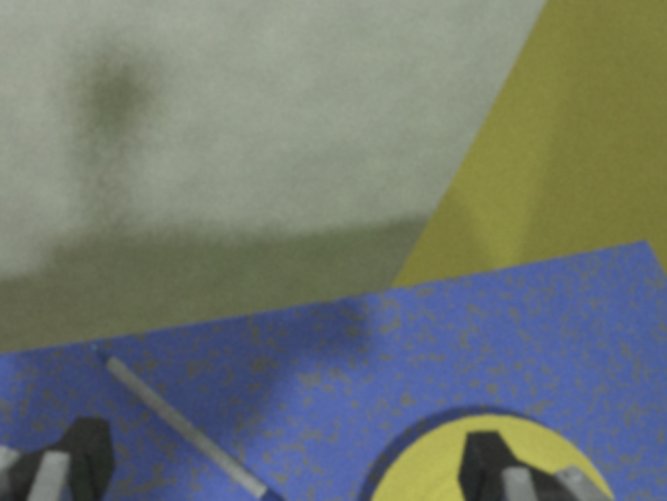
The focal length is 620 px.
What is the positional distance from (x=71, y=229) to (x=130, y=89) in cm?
19.6

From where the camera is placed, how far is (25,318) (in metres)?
0.71

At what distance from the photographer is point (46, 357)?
30.7cm

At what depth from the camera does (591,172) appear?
5.860 feet

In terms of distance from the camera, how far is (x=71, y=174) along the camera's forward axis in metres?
0.54

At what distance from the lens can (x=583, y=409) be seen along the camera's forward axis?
365 millimetres

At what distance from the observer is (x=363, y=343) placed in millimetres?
357

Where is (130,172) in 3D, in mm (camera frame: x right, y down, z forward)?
(-193, -75, 566)

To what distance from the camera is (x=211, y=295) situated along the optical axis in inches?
31.99

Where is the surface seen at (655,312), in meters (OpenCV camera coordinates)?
(0.245, 0.045, 0.426)

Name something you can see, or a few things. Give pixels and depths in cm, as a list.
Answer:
- pen (192, 433): 29.6 cm

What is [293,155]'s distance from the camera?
627 millimetres
